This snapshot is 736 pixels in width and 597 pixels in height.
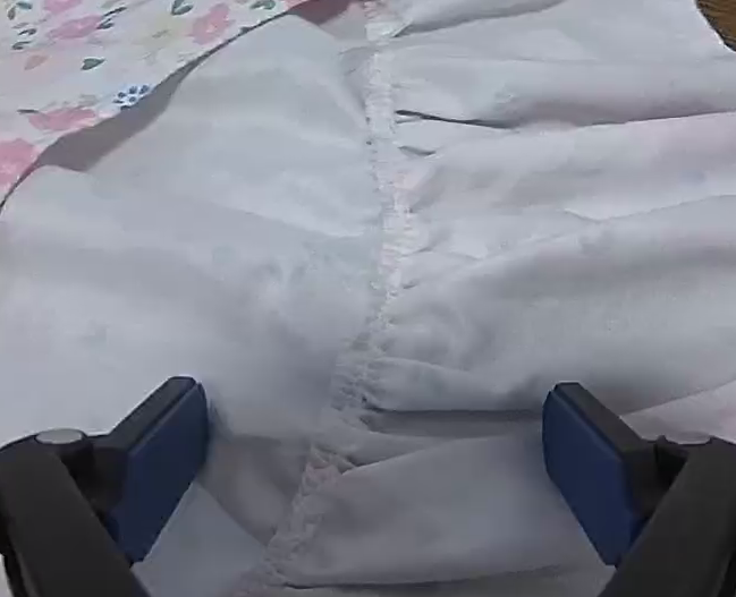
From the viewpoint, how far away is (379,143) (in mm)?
175

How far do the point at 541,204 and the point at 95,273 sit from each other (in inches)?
3.55

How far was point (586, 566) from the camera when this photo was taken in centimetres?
13.7

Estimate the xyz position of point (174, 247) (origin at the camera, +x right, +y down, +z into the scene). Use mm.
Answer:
(-37, -9, 160)

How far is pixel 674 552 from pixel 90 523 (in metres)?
0.054

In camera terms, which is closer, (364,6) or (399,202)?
(399,202)

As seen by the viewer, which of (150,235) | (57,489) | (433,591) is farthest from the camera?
(150,235)

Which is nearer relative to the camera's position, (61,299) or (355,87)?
(61,299)

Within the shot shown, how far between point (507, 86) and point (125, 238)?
8.8 centimetres

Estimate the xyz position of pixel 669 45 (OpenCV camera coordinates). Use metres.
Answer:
(0.073, -0.060, 0.190)

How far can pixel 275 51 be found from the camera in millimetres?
190

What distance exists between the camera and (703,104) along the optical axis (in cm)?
17.9

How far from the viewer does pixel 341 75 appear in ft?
0.609

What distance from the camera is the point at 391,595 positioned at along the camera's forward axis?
138mm

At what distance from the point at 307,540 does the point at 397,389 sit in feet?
0.101

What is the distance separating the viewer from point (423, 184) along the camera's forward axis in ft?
0.555

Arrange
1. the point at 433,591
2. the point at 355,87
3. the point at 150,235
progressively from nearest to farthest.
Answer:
the point at 433,591
the point at 150,235
the point at 355,87

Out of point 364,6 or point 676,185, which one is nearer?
point 676,185

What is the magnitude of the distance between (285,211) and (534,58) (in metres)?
0.071

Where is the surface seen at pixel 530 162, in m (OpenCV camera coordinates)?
(0.034, -0.028, 0.173)

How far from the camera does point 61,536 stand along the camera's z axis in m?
0.074

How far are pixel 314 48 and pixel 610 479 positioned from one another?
0.129 m

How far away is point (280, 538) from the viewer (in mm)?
138
